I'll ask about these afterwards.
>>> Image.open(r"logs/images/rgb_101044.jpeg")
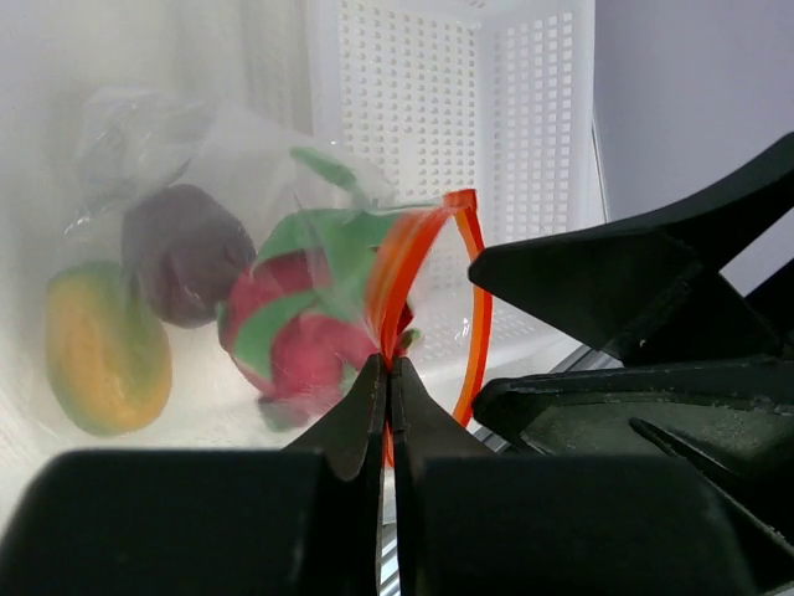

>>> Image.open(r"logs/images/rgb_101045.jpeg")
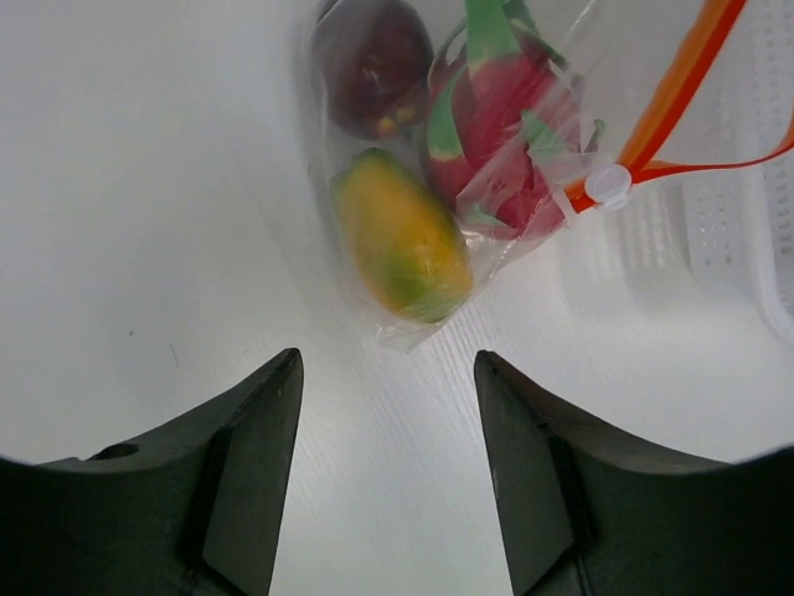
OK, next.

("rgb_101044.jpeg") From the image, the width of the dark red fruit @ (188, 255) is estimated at 3 in.
